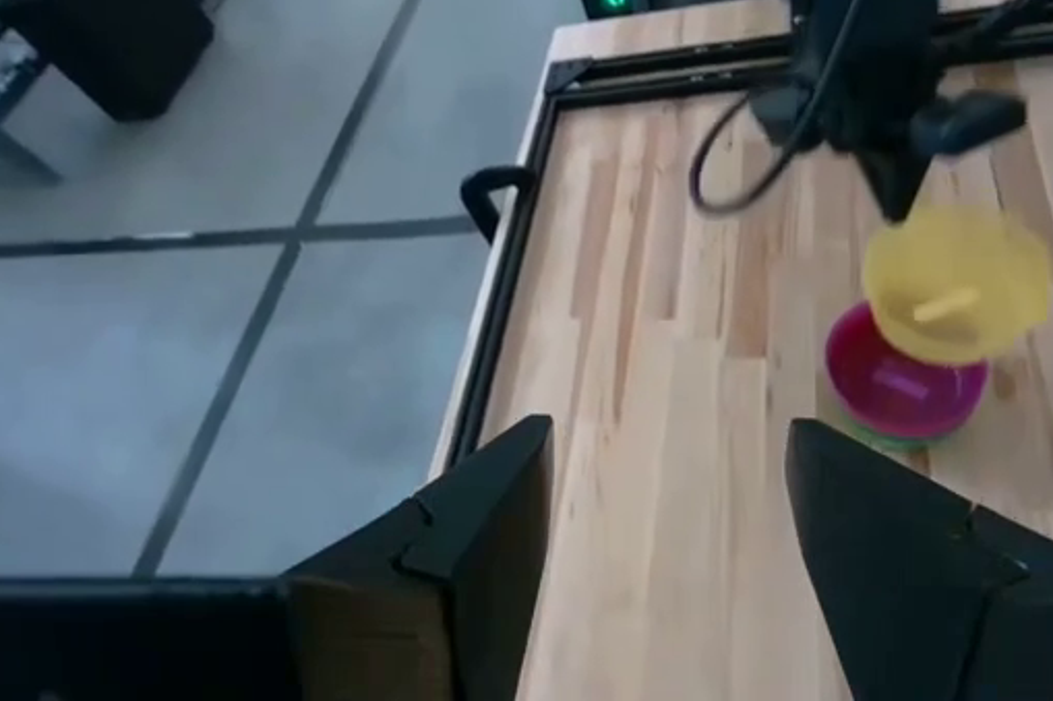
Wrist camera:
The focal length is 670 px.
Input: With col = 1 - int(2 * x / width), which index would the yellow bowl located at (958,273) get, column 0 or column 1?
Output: column 0
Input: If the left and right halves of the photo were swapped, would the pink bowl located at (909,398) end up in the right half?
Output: no
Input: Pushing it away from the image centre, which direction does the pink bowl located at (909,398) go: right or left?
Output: right
